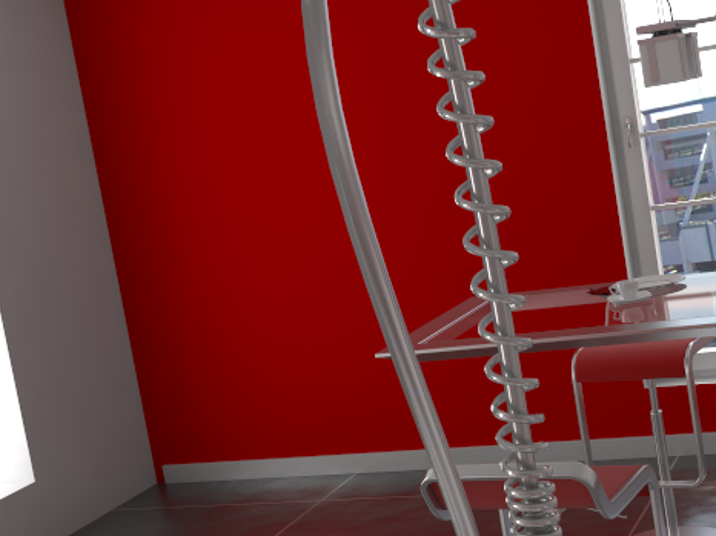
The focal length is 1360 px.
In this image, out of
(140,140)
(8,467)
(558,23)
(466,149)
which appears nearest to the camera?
(466,149)

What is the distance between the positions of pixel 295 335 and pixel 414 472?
0.84 metres

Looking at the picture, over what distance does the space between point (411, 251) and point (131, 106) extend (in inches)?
60.6

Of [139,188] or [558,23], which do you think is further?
[139,188]

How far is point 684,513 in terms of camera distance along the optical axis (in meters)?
4.96

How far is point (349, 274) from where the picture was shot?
20.3 ft

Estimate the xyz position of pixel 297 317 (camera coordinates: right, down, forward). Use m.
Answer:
(-0.28, 0.23, 6.32)

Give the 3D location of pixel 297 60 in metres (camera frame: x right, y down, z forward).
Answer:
(-0.27, -0.93, 6.10)

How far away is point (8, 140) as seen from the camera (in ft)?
19.8

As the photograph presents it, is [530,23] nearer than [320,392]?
Yes

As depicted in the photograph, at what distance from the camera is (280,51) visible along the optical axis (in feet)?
20.1

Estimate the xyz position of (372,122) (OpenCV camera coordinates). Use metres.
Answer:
(0.07, -0.64, 6.01)

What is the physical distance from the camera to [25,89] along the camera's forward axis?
20.3ft

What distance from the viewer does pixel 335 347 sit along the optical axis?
247 inches

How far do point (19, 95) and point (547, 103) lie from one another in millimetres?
2357

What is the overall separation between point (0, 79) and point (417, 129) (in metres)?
1.85

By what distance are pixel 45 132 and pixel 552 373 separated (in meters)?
2.55

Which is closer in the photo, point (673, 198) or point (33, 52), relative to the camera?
point (673, 198)

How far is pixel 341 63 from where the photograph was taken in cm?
602

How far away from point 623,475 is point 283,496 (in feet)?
10.8

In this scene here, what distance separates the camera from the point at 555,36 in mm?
5623

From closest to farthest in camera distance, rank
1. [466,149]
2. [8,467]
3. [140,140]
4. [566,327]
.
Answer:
[466,149] → [566,327] → [8,467] → [140,140]

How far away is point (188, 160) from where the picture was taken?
641 cm
